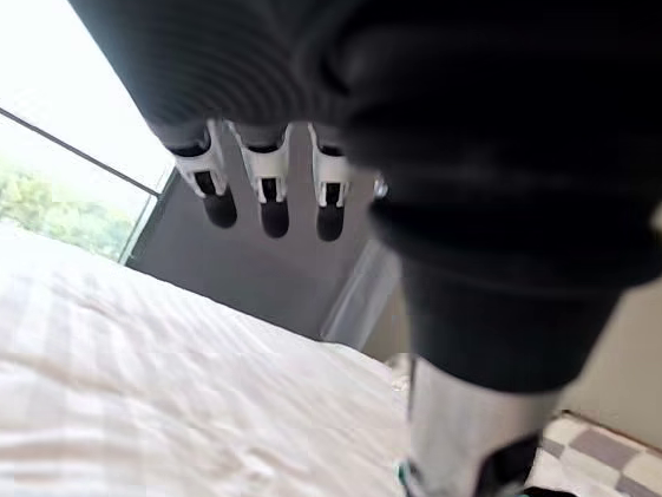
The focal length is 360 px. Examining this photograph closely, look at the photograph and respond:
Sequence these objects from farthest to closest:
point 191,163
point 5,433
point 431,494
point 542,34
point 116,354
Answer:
point 116,354 > point 5,433 > point 191,163 > point 431,494 > point 542,34

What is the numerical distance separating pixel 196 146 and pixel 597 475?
1094 millimetres

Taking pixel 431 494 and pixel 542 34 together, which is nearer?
pixel 542 34

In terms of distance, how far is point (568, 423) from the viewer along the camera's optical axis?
108.7cm

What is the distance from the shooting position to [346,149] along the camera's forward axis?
0.066m

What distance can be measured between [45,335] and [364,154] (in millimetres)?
404

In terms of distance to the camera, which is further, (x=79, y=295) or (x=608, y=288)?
(x=79, y=295)

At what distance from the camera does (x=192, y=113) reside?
8.4cm

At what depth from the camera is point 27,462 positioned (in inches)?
7.29

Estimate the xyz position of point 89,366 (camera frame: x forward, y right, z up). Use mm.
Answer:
(316, -220, -107)

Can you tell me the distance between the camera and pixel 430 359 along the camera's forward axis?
0.203ft

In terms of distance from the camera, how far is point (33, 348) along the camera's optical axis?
0.304 m

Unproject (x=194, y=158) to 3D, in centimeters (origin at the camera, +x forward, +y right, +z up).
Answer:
(15.1, -5.7, 3.7)

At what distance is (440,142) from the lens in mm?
51

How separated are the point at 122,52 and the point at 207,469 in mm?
272

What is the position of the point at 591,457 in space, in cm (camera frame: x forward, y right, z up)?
(90.1, 67.4, -54.0)

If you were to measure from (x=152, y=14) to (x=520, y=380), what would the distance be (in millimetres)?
87

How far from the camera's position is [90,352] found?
34.5 centimetres

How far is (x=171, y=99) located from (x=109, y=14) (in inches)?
0.71

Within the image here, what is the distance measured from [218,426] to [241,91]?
32.3cm

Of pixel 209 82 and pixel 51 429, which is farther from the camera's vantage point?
pixel 51 429

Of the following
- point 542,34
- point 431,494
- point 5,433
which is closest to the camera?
point 542,34

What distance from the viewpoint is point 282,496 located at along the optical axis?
26.2 cm
